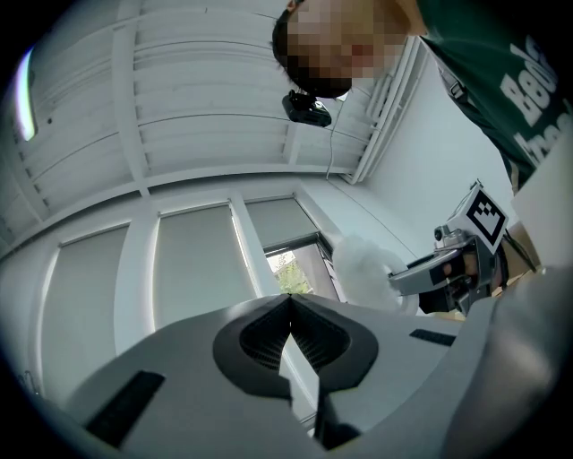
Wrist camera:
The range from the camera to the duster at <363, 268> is 0.16 metres.
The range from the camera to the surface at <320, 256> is 1.47 metres.
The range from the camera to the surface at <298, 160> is 1.76 metres.
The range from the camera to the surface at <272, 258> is 1.37 metres.
